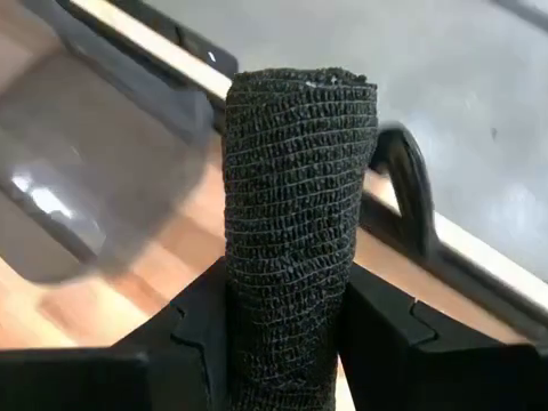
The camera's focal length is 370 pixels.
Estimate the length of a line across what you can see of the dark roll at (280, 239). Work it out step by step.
Physical span ≈ 2.8 cm
Endpoints: (227, 239), (354, 239)
Apparent span = 354 - 227 = 127 px
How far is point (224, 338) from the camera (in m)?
0.08
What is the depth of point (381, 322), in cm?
6.9
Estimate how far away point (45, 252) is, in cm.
27.0
